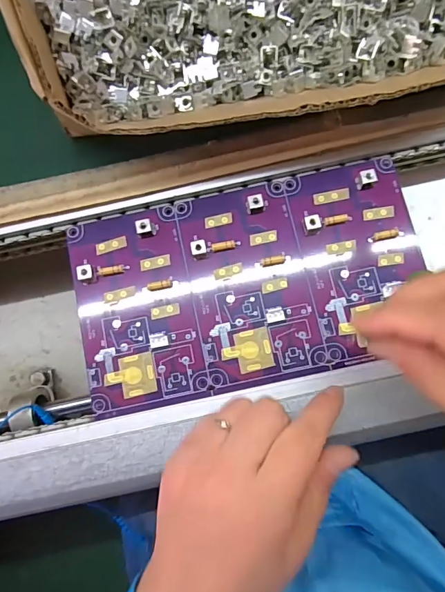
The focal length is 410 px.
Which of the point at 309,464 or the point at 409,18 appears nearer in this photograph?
the point at 309,464

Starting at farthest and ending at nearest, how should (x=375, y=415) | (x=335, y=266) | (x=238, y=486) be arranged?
(x=335, y=266) > (x=375, y=415) > (x=238, y=486)

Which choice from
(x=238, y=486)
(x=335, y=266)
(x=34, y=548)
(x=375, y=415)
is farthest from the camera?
(x=34, y=548)

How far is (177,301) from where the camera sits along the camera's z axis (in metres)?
0.292

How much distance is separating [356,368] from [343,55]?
0.210 m

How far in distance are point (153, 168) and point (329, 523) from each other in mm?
337

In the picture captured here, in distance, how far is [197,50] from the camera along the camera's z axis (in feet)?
0.955

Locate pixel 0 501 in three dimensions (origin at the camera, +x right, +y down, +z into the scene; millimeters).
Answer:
(-145, 135, 266)

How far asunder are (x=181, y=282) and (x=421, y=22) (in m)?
0.238

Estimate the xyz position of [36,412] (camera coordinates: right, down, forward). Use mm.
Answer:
(-157, 99, 344)

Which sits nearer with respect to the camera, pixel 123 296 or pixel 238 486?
pixel 238 486

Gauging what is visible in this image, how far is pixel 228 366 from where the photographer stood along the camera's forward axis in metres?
0.283

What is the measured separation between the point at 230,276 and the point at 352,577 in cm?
26.4

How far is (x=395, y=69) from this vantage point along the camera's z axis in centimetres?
27.5

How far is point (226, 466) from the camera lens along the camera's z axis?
0.196m

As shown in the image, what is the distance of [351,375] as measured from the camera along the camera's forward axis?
0.888ft

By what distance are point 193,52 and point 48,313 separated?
0.905ft

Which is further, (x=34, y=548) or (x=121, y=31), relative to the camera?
(x=34, y=548)

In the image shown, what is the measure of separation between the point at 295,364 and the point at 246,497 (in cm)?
11.1

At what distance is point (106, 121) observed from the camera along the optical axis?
0.280m

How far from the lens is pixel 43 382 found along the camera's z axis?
385 millimetres

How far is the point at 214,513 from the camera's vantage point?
190 millimetres

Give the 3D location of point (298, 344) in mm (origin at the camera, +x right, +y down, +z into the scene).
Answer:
(53, 34, 284)
